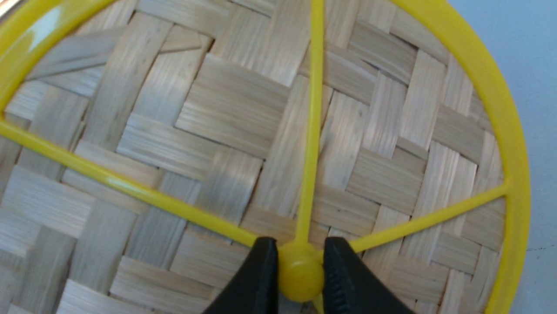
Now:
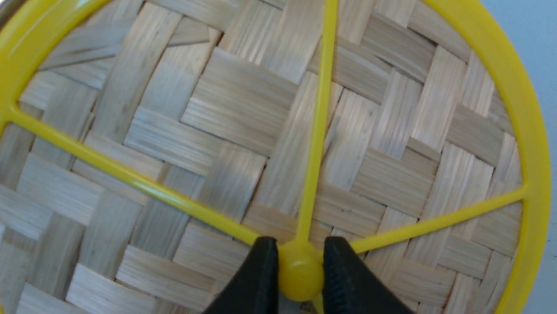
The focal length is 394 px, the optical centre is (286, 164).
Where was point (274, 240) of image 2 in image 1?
on the gripper
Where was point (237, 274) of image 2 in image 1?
on the gripper
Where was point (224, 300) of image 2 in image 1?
on the gripper
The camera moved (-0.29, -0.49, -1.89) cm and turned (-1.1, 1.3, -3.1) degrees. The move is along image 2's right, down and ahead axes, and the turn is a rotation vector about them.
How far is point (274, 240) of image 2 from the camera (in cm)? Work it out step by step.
Match in image 1: it moves with the camera, so can't triangulate
Depth by eye ≈ 11.1 cm
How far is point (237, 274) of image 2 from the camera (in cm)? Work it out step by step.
Match in image 1: it moves with the camera, so can't triangulate
Depth by eye ≈ 9.2 cm
